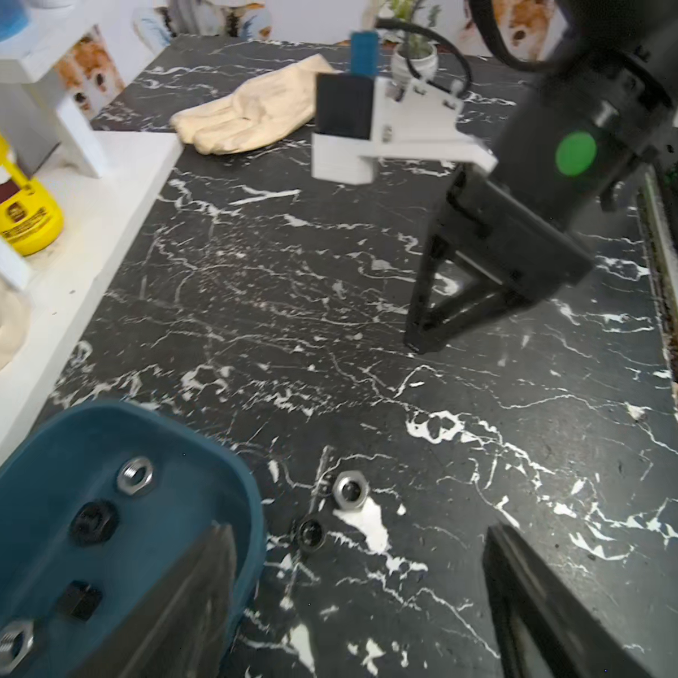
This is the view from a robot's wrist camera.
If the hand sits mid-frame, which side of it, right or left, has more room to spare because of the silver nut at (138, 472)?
Right
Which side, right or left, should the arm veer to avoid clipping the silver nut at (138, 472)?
Right
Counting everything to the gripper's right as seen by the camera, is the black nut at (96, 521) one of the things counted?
No
